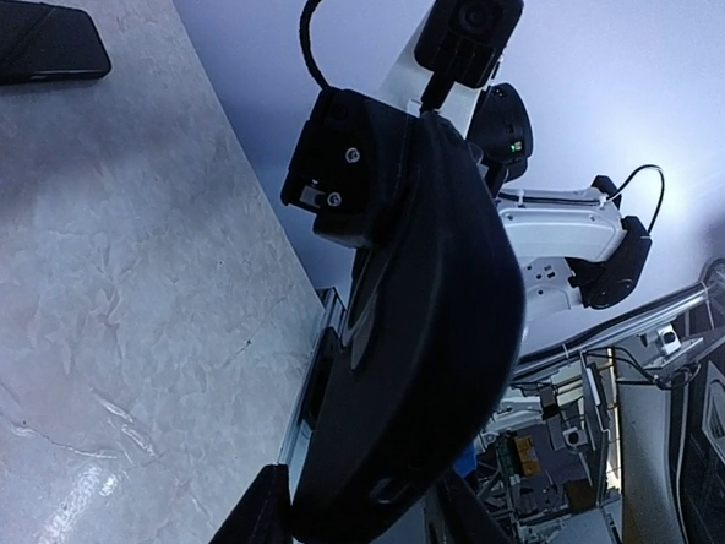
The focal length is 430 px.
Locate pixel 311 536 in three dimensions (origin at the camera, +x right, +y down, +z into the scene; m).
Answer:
(-0.010, 0.051, 0.073)

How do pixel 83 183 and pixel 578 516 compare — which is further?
pixel 578 516

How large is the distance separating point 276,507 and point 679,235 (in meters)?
0.85

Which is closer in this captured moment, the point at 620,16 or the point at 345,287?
the point at 620,16

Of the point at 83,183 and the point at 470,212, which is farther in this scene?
the point at 83,183

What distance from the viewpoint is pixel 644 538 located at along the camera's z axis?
12.369ft

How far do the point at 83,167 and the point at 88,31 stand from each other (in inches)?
5.63

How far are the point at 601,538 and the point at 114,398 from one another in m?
3.94

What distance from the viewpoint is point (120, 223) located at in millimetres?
298

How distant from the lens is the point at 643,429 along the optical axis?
12.887 feet

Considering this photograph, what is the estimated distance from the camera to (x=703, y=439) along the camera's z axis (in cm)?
321.8

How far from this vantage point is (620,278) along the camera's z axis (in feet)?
1.36

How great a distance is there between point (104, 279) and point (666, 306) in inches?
35.31

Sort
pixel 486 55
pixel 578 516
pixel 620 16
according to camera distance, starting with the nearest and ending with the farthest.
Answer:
pixel 486 55 < pixel 620 16 < pixel 578 516

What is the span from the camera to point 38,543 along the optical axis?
0.463 ft

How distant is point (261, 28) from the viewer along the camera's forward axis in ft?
1.91

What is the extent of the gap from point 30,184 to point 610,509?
407.1 cm

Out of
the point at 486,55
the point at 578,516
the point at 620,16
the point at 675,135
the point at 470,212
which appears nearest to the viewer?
the point at 470,212

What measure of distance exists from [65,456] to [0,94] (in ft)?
0.77

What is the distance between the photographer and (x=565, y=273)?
0.46 metres

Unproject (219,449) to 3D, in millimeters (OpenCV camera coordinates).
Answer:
(-114, 143, 316)

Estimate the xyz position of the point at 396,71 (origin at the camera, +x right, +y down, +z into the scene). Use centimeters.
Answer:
(1.7, -9.7, 19.5)

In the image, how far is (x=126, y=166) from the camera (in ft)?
1.07
